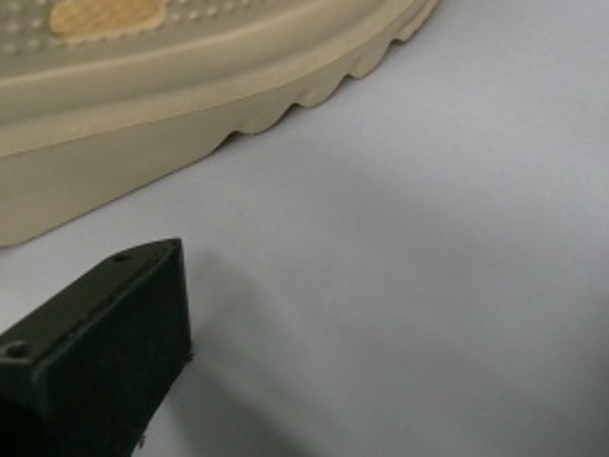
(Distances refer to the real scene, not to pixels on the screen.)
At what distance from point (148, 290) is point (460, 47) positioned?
4.51 inches

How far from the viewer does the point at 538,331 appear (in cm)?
10.7

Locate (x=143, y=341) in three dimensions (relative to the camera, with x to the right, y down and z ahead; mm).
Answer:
(-23, 16, 77)

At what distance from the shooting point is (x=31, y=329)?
6.3 centimetres

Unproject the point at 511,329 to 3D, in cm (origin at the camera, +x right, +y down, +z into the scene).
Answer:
(4.7, 2.3, 10.8)

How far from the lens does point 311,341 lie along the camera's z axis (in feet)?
0.376

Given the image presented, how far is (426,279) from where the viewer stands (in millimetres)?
117

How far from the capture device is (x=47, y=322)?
6.4cm

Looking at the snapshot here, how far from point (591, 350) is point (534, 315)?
0.014 m

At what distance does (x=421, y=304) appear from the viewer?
11.4 centimetres

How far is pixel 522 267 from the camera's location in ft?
0.374

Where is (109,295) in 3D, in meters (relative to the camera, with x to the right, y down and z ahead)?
(-0.026, 0.009, 0.071)

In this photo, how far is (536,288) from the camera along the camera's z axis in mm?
111

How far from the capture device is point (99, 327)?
6.6 centimetres
